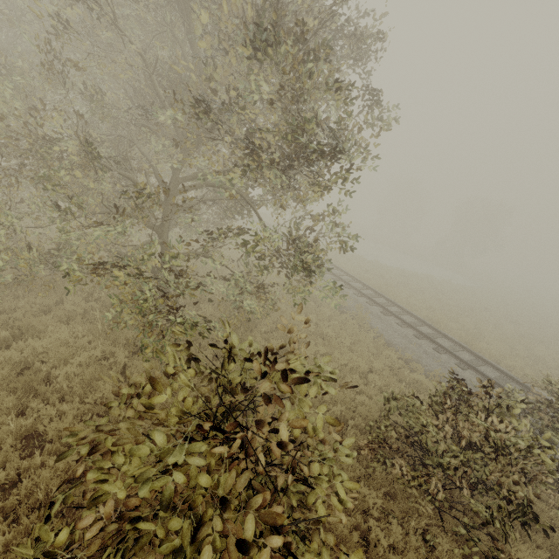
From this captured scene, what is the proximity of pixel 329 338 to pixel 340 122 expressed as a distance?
7.56m

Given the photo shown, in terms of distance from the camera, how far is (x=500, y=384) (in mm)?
10219

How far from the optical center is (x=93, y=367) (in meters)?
6.03

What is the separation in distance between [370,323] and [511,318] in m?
17.7

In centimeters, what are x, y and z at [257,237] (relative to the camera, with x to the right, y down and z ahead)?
(-45, -85, 563)

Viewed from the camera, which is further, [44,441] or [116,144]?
[116,144]

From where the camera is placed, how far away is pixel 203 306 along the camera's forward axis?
9.85 meters

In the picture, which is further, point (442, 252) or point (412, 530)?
point (442, 252)

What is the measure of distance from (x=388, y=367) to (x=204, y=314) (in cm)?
706

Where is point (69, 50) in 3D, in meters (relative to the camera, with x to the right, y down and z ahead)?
(-6.88, -7.50, 9.15)

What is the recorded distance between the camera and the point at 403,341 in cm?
1207

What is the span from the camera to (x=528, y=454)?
4.79 m

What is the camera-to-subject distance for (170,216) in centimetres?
795

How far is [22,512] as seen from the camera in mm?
3799

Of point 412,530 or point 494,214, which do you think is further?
point 494,214

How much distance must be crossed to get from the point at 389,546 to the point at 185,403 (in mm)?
5270

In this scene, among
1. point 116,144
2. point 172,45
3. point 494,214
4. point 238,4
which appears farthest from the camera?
point 494,214

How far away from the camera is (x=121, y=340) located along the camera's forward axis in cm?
685

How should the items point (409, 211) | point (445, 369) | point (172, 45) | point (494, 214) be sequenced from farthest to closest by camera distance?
point (409, 211), point (494, 214), point (445, 369), point (172, 45)

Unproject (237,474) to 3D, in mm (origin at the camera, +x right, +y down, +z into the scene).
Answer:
(-330, 1520, 2176)

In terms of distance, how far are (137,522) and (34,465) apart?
381 cm
